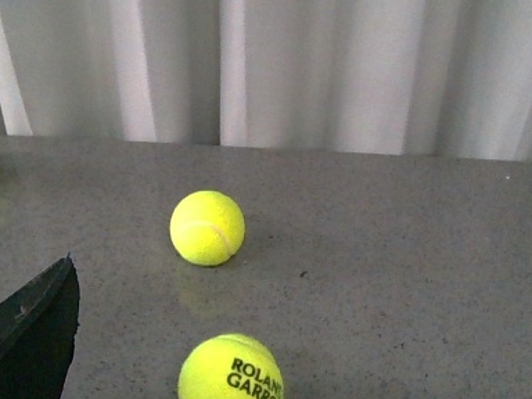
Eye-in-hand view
Q: Tell me the sideways distance I'd have to cover to line up with the lettered ball located at (230, 388).
A: 2.3 cm left
Q: Along the gripper's forward direction, how far do the fingertips have left to the lettered ball located at (230, 388)?
A: 14.0 cm
Q: From the hand camera, give the lettered ball located at (230, 388)'s vertical offset from the gripper centerline.
A: 21.9 cm down
